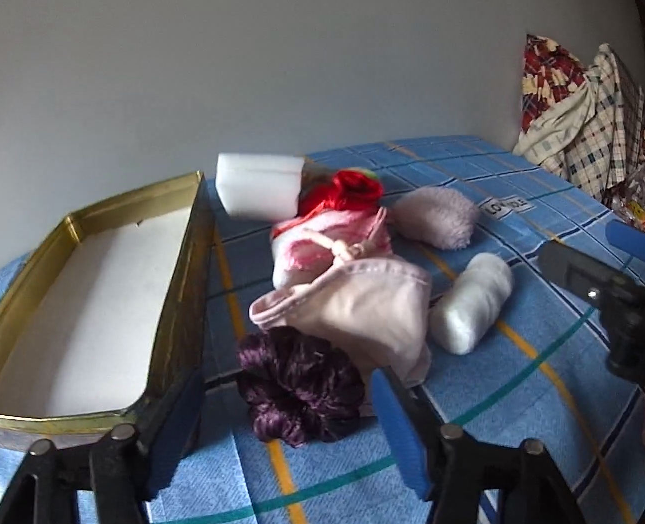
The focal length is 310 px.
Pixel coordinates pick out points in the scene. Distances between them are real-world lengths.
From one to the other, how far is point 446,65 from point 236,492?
2.045ft

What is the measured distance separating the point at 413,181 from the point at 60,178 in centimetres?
43.8

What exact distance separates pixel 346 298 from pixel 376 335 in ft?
0.075

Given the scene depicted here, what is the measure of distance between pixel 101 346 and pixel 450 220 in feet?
0.860

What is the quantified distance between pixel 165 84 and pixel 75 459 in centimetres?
38.2

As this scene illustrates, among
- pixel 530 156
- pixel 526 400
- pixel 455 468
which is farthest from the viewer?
pixel 530 156

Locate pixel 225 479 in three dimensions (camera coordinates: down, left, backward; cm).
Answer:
(9.9, 4.2, -10.9)

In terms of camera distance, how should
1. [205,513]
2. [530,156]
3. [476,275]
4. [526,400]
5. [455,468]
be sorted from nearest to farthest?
[455,468], [205,513], [526,400], [476,275], [530,156]

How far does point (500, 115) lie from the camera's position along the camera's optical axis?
54.3cm

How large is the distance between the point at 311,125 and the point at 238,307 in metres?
0.309

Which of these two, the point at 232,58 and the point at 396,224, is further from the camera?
the point at 232,58

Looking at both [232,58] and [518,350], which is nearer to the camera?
[518,350]

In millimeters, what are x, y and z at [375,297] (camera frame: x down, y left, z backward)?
(17, -26, -145)

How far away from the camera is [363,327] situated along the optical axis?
0.142m

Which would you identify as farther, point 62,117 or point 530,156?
point 530,156

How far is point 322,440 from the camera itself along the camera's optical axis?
4.83 inches

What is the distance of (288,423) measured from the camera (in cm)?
11.5

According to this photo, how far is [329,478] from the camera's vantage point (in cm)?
10.9

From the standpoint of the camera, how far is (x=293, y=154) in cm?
41.6

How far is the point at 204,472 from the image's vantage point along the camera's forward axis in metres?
0.111

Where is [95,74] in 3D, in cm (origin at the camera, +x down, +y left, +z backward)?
(-23.5, 25.5, -23.6)

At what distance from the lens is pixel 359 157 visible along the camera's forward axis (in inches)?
15.59

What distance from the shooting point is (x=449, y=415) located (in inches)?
5.07
